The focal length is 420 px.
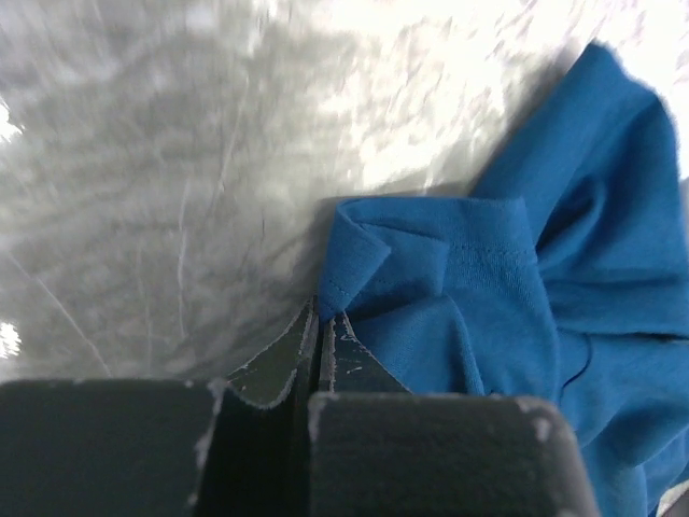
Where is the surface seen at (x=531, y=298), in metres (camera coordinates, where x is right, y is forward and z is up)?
(0.075, 0.168, -0.015)

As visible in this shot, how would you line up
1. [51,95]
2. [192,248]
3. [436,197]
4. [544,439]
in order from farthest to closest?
[436,197] > [192,248] > [51,95] > [544,439]

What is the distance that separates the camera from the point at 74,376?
12.1 centimetres

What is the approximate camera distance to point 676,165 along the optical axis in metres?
0.176

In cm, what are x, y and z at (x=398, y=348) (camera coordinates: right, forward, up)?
(2.0, 15.2, -3.1)

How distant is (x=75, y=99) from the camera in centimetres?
10.2

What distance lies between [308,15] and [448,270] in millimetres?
100

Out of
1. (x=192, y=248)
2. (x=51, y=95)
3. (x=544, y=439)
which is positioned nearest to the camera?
(x=544, y=439)

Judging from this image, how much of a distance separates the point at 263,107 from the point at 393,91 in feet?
0.157

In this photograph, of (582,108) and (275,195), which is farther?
(582,108)

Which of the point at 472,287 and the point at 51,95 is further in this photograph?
the point at 472,287

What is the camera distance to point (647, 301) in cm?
18.8

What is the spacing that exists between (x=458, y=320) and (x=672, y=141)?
0.119 metres

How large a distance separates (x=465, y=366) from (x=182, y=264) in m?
0.113

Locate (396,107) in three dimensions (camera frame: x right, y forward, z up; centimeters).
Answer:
(1.9, 14.8, 5.4)

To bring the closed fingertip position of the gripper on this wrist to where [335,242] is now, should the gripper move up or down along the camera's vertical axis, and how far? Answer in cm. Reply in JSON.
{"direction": "up", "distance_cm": 2.4}

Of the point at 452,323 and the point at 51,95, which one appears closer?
the point at 51,95

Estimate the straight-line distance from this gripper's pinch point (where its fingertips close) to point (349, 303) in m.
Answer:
0.010

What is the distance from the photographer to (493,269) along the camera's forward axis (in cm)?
16.3

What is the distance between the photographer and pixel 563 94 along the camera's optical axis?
0.548 feet

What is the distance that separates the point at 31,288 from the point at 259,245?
0.063 metres

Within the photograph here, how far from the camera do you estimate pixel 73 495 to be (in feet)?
0.094

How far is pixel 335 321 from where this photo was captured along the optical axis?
12.2cm

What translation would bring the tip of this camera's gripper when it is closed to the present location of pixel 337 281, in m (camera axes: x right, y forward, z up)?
(0.004, -0.006, 0.011)

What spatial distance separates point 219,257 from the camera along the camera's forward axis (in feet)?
0.433

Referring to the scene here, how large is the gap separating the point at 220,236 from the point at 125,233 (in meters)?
0.026

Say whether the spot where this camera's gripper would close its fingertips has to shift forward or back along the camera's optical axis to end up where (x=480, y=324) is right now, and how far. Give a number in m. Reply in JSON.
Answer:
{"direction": "forward", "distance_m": 0.023}
